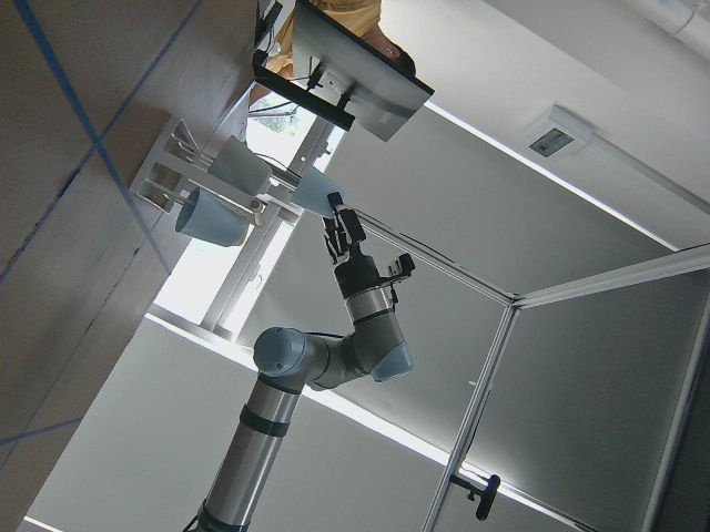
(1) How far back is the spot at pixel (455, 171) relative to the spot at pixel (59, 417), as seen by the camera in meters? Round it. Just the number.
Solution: 1.9
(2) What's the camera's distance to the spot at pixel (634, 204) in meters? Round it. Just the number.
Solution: 2.9
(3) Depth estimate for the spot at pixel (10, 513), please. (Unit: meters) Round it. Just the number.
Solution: 1.0
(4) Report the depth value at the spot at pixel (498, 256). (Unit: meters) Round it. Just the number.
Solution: 2.9
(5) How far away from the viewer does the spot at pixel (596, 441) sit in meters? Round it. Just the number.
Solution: 2.9
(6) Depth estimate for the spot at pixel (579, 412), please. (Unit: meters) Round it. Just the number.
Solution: 2.9
